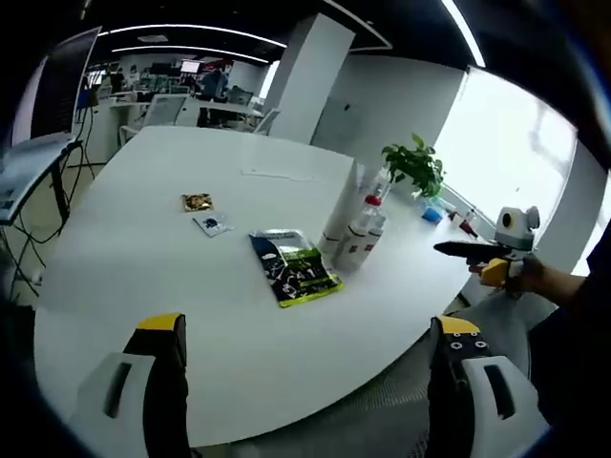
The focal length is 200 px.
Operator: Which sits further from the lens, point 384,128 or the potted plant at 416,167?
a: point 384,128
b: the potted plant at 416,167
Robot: a
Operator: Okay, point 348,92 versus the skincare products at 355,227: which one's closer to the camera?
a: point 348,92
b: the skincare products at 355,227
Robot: b
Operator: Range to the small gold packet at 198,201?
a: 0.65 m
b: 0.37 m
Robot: b
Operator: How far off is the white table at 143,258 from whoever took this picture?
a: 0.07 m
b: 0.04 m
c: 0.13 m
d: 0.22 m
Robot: d
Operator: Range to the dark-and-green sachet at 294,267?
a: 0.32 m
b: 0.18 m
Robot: a
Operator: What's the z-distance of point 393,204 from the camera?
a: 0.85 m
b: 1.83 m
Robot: a
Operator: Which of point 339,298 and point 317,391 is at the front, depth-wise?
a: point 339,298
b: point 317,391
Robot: b
